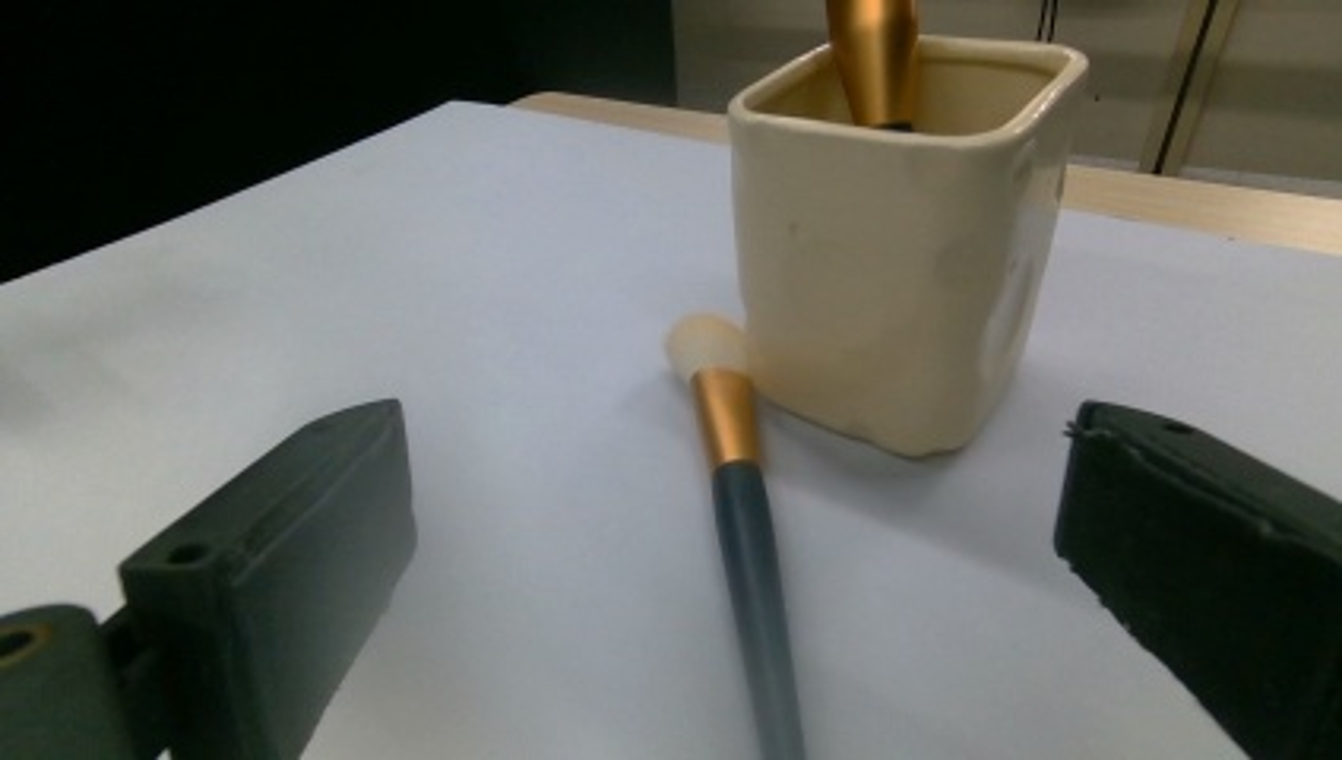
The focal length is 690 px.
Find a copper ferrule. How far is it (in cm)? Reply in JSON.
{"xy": [723, 391], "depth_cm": 24.2}
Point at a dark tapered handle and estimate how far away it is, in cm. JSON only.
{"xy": [739, 482], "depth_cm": 20.9}
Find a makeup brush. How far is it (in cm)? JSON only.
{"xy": [707, 340], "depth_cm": 25.8}
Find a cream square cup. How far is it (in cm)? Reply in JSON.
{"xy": [897, 223], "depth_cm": 17.3}
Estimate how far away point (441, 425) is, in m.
0.273
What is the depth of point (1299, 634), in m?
0.061
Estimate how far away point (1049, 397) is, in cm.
24.1
